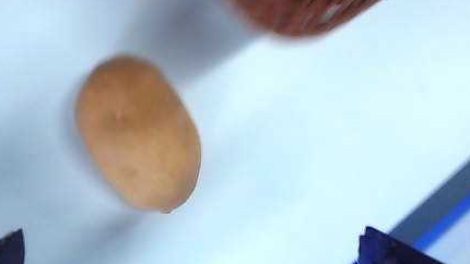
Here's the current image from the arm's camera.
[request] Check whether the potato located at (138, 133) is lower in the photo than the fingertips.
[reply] no
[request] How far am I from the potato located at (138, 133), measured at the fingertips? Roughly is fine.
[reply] 5 inches
